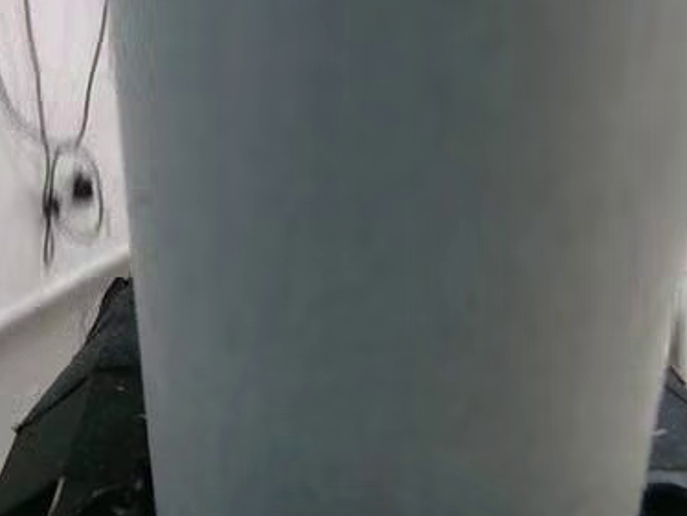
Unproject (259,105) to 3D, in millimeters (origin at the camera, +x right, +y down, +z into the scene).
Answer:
(-6, -10, 48)

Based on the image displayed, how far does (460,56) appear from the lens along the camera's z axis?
4.6cm

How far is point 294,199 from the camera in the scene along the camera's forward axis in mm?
50

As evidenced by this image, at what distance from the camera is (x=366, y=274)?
5.2cm

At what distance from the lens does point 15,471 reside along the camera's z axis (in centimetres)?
6.4

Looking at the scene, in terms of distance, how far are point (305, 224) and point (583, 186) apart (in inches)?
0.75

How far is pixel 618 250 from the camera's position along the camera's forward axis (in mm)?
54

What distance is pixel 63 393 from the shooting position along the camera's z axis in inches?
2.83

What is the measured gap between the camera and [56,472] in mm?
63

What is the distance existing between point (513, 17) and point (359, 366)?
1.03 inches

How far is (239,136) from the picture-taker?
0.049 m

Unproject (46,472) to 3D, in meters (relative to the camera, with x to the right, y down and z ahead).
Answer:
(-0.025, 0.018, 0.063)

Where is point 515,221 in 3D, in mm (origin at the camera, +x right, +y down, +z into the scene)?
(12, -3, 51)

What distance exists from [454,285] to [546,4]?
0.019m

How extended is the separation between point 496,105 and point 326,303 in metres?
0.018

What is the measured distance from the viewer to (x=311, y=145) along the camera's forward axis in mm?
48
